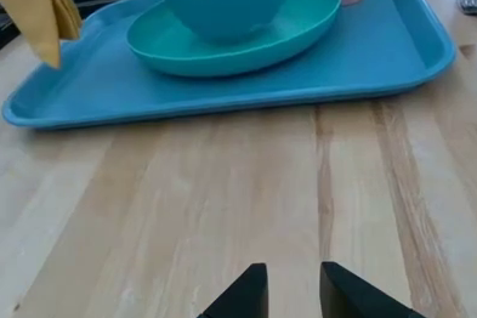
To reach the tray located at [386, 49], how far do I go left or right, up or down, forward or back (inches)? 5.0 to the right, 2.8 up, 13.3 forward
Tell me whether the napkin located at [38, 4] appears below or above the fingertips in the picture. above
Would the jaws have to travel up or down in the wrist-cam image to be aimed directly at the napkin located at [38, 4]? up
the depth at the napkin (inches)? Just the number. 15.6
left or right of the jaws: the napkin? left
